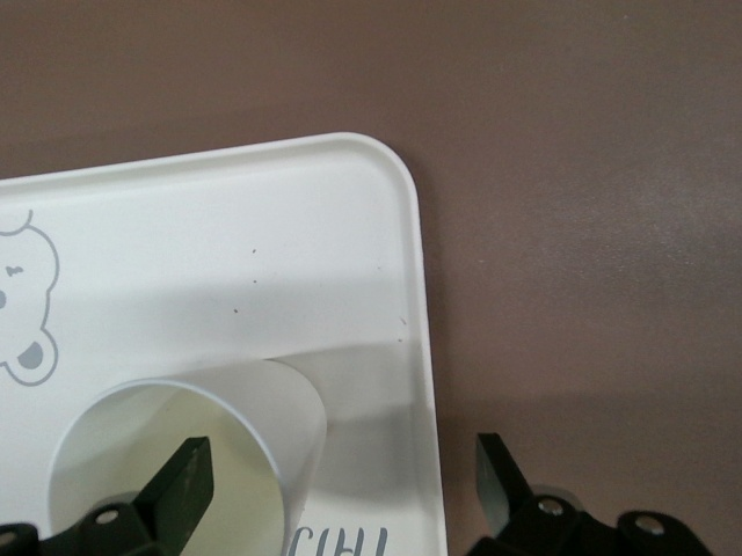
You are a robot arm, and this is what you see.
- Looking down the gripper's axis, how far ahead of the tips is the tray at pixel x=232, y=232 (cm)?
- 5.8 cm
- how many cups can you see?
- Just one
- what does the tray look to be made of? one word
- Plastic
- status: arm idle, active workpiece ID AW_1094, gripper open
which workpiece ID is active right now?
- AW_1094
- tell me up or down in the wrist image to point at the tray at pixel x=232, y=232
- Up
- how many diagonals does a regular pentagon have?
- Five diagonals
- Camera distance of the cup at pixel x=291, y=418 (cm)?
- 15.3 cm
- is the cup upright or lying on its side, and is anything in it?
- It looks like it's lying on its side, and it appears empty.
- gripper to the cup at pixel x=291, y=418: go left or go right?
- Left
